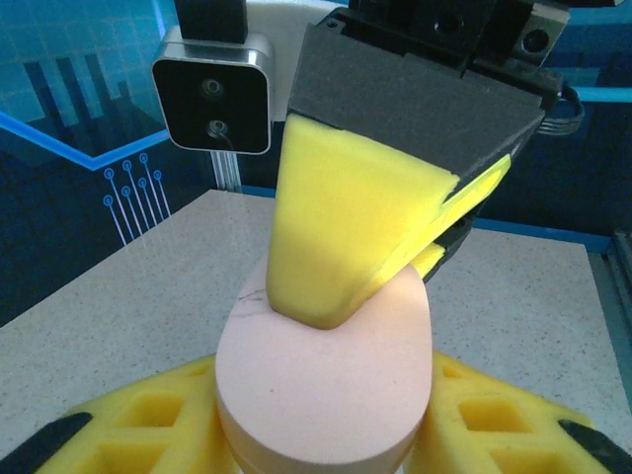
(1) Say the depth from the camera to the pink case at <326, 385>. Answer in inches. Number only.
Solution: 2.4
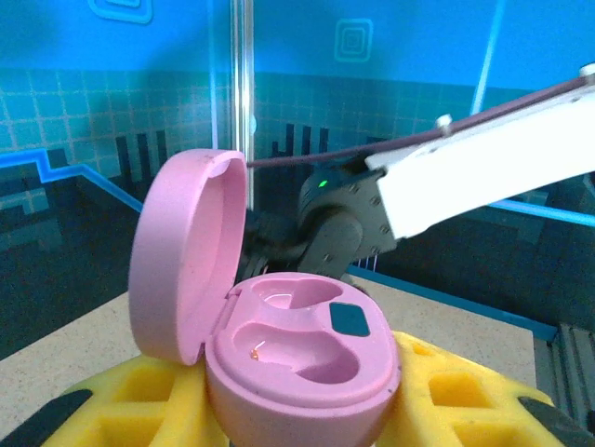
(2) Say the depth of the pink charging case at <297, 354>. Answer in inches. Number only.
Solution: 2.9
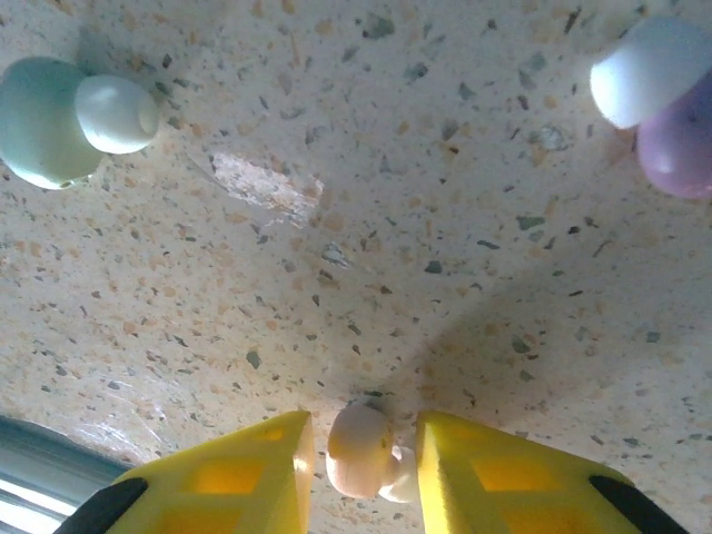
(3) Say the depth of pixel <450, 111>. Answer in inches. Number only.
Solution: 2.6
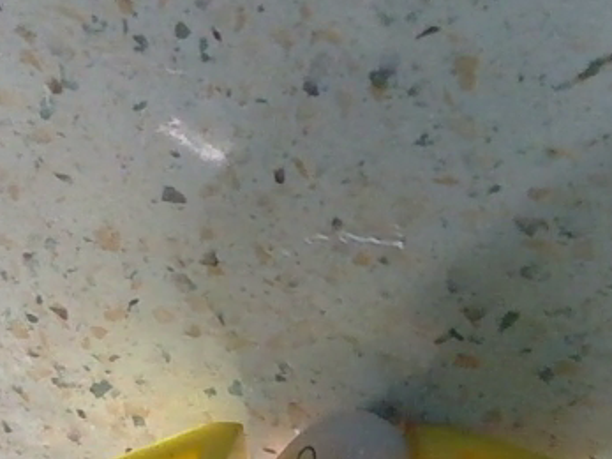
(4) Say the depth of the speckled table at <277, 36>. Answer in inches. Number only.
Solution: 2.8
